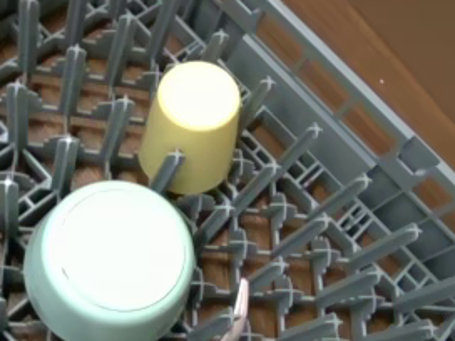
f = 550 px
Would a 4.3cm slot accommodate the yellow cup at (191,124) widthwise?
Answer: No
